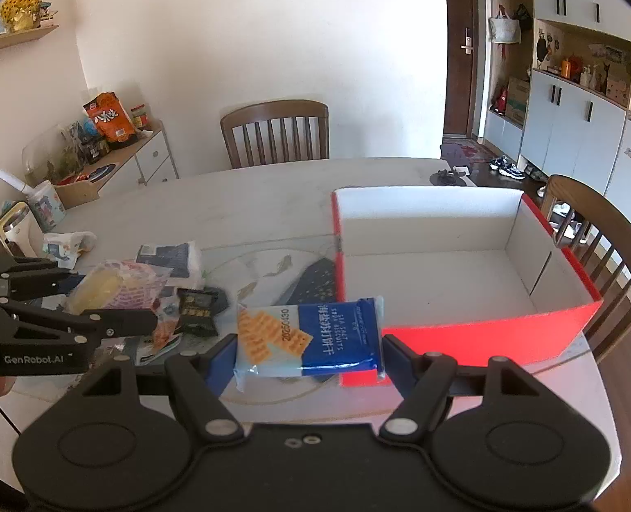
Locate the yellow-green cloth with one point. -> not in this picture
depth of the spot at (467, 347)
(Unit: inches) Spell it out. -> nine inches
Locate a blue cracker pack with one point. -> (309, 336)
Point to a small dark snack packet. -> (199, 310)
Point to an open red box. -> (463, 275)
